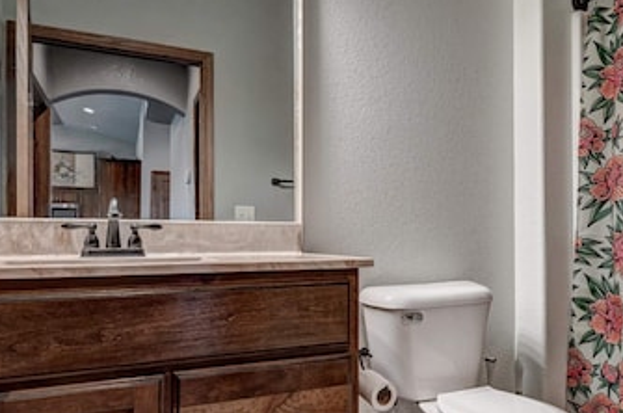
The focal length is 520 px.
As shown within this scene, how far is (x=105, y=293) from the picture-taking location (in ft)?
3.49

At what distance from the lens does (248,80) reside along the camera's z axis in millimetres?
1742

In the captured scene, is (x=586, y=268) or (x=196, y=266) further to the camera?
(x=586, y=268)

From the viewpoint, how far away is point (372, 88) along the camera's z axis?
1887 millimetres

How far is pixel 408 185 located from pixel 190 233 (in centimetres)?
80

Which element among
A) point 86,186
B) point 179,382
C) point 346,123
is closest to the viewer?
point 179,382

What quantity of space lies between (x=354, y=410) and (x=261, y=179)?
0.80 meters

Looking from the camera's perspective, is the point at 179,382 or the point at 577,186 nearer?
the point at 179,382

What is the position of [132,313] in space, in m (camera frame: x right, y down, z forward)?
(-0.35, 0.22, 1.07)

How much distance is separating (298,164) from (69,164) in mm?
659

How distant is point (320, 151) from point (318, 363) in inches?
32.0

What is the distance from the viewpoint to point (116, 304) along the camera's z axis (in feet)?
3.50

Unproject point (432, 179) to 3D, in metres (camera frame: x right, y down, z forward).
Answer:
(0.47, -0.10, 1.96)

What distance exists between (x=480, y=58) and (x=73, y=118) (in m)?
1.47

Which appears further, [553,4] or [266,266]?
[553,4]

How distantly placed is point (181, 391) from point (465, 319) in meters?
0.98

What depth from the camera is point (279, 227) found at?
1715 millimetres

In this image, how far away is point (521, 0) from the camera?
82.0 inches

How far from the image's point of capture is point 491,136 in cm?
207

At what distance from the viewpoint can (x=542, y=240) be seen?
1.96 meters

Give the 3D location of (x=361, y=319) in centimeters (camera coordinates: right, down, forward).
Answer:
(18, 40, 179)

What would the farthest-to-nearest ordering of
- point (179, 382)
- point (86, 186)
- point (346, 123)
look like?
point (346, 123), point (86, 186), point (179, 382)

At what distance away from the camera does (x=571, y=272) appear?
6.59 ft
